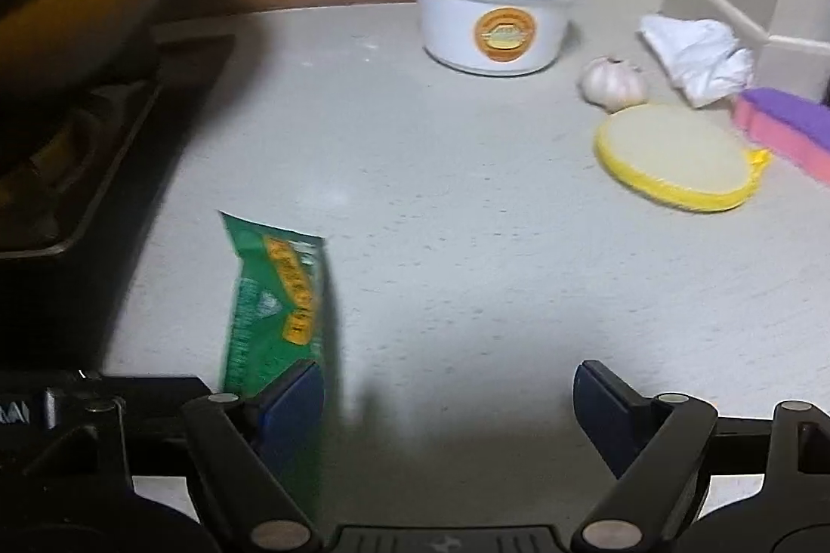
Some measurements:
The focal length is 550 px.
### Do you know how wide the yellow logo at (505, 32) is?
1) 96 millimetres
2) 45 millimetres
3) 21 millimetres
2

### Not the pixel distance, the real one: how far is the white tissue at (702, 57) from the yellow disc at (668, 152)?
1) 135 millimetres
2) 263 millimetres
1

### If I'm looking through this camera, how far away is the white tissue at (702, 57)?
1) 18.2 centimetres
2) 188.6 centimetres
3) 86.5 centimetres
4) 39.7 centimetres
4

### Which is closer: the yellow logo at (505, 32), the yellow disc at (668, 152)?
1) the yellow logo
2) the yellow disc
2

